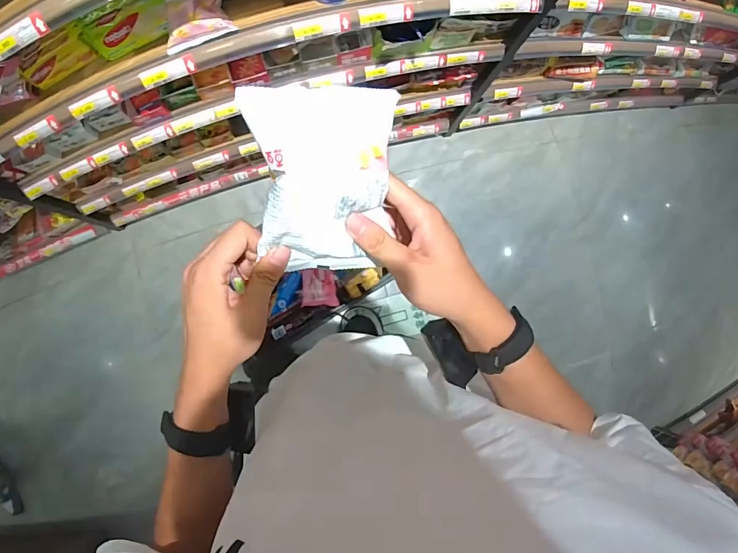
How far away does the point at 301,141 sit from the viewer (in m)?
0.31

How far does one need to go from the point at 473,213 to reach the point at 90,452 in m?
1.73

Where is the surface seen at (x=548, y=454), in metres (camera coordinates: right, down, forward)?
(0.131, 0.123, 0.287)

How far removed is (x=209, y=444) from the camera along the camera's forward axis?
1.190 feet

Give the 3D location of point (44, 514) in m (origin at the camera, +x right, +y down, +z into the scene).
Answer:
(-1.370, 0.990, 1.354)

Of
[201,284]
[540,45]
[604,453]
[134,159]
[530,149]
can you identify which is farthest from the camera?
[530,149]

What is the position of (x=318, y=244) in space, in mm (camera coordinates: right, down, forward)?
(-40, -25, 356)

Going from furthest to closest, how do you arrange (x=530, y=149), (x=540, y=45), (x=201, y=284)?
1. (x=530, y=149)
2. (x=540, y=45)
3. (x=201, y=284)

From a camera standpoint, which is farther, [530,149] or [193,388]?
[530,149]

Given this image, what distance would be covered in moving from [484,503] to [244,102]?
12.33 inches

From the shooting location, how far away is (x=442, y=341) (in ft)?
1.40

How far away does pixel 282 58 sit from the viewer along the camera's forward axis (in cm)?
83.6

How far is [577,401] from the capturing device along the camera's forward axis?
1.293ft

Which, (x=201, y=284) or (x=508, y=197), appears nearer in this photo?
(x=201, y=284)

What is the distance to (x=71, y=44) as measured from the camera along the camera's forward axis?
0.56 m

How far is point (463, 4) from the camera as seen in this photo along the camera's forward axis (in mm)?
691

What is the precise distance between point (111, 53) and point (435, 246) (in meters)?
0.67

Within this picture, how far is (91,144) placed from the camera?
0.87m

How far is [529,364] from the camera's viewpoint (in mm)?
383

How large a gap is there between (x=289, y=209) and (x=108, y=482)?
169.6 cm

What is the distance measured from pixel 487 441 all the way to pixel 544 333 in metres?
1.39

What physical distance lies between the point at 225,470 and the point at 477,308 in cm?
26.8

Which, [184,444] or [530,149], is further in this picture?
[530,149]
